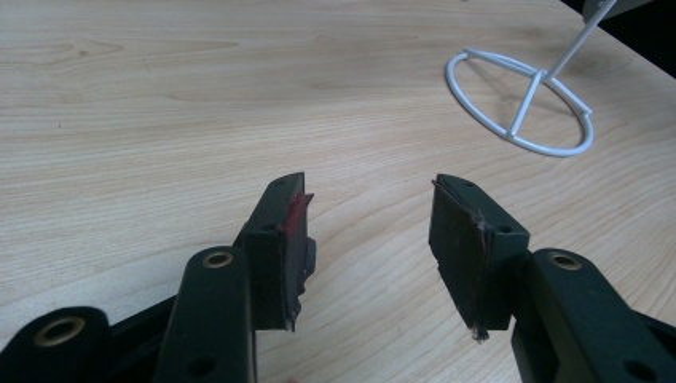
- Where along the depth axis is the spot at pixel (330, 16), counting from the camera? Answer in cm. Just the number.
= 30.7
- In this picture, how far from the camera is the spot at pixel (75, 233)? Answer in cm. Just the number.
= 13.6
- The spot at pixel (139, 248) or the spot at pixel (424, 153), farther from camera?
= spot at pixel (424, 153)
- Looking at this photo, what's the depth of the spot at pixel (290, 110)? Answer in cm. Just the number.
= 21.4
